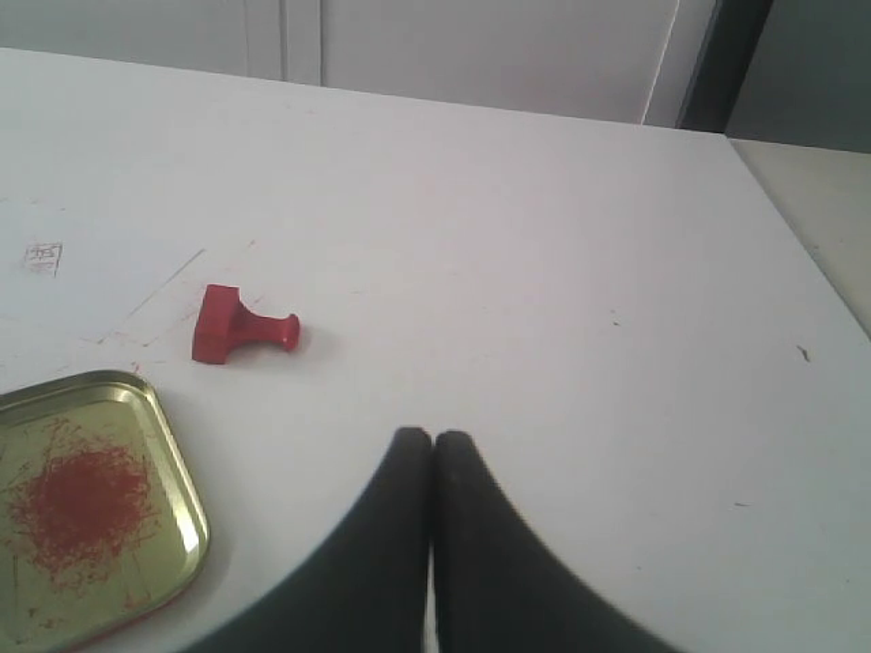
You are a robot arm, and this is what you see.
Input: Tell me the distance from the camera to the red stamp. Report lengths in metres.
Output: 0.421
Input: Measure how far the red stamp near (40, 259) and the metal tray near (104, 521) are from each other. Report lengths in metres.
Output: 0.212
